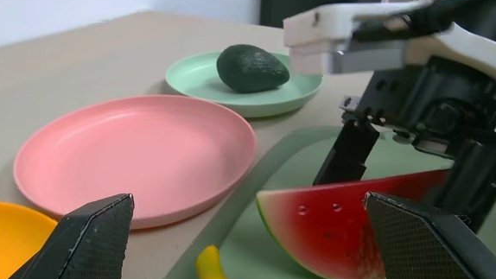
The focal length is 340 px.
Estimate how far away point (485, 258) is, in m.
0.062
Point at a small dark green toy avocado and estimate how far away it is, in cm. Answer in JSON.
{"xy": [252, 66], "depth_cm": 37.6}
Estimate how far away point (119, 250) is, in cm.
9.0
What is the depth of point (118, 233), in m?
0.090
